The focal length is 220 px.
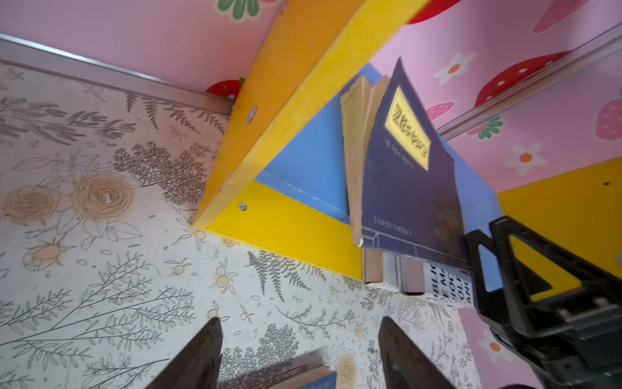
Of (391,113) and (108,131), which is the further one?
(108,131)

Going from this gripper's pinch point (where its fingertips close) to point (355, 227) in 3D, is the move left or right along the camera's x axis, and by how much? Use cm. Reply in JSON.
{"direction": "right", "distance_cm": 3.1}

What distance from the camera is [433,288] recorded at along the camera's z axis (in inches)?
11.66

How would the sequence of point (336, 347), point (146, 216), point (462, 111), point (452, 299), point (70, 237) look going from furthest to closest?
1. point (462, 111)
2. point (452, 299)
3. point (336, 347)
4. point (146, 216)
5. point (70, 237)

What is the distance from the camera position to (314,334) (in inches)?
10.73

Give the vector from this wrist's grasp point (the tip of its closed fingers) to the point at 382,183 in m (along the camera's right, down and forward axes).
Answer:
(0.052, -0.063, 0.044)

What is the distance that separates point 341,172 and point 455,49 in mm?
336

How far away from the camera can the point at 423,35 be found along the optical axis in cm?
29.0

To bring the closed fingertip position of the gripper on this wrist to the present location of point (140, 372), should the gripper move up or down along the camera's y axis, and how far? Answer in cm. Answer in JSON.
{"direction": "down", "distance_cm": 7.3}

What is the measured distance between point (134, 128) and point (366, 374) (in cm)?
40.1

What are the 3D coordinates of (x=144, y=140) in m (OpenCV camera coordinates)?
(-0.163, -0.062, 0.226)

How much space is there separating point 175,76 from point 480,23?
41.2 centimetres

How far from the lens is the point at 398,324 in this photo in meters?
0.37

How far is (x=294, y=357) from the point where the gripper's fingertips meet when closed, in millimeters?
193

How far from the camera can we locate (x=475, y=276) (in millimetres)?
210

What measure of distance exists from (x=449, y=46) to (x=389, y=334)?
401mm

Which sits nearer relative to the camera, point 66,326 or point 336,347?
point 66,326

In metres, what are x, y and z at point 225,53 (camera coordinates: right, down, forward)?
(-0.091, -0.169, 0.260)

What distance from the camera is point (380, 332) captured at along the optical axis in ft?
0.31

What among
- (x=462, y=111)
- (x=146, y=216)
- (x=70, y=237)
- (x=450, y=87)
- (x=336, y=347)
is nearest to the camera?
(x=70, y=237)

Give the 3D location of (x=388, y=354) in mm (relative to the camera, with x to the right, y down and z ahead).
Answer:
(34, 55, 85)

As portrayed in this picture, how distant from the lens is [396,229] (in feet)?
0.47

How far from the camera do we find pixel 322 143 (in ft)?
0.49

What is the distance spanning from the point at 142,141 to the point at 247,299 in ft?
0.62

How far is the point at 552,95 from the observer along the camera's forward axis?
428mm
